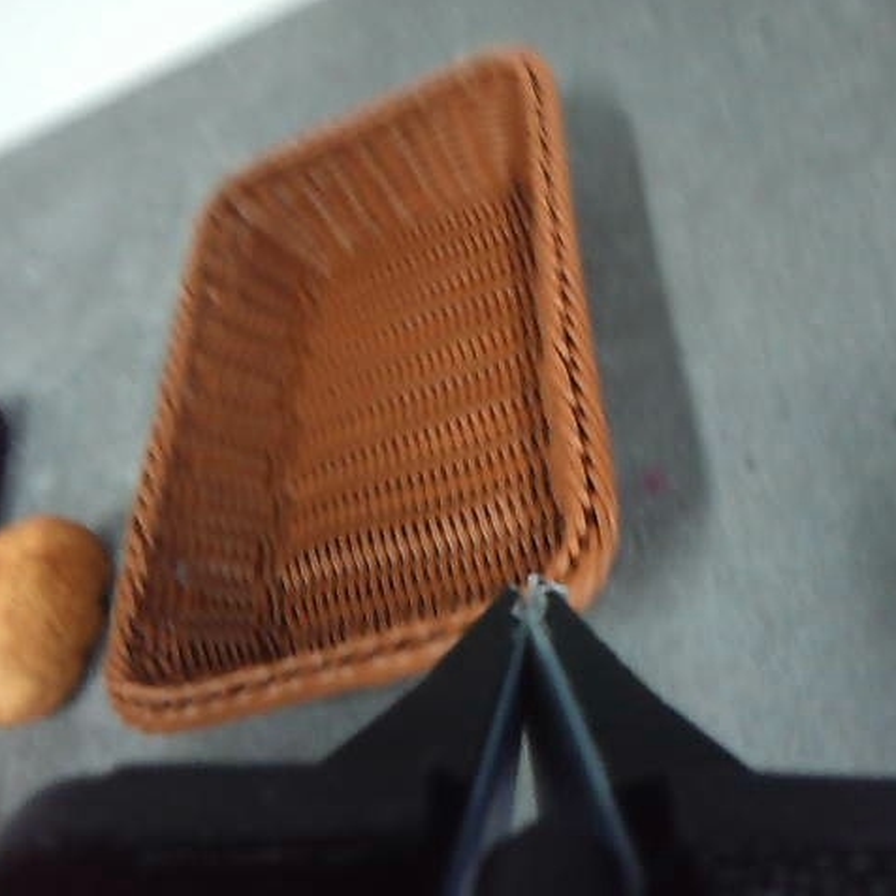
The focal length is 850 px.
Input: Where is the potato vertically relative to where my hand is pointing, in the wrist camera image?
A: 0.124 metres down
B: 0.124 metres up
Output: A
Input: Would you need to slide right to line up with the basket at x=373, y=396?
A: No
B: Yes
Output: A
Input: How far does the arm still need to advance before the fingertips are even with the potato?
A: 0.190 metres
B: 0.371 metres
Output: A
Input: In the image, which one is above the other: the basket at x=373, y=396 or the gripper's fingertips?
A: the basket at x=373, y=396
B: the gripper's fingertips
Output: A
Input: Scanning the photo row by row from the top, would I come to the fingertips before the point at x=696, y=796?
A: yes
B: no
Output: A
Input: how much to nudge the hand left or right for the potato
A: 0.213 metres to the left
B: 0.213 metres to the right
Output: A
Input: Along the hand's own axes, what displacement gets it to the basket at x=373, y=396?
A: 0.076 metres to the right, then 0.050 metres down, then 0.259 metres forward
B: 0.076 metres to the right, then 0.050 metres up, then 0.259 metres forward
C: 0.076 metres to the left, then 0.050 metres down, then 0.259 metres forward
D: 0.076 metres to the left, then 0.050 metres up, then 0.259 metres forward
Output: C
